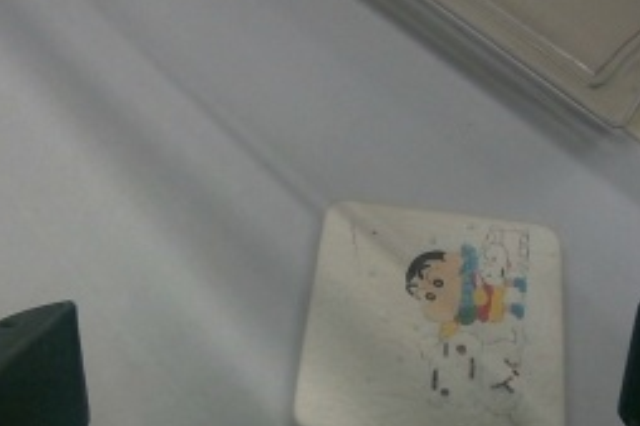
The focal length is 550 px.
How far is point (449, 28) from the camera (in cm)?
16.6
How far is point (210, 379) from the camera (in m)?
0.127
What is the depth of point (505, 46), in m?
0.161
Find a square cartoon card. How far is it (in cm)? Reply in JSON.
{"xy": [429, 366], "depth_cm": 12.2}
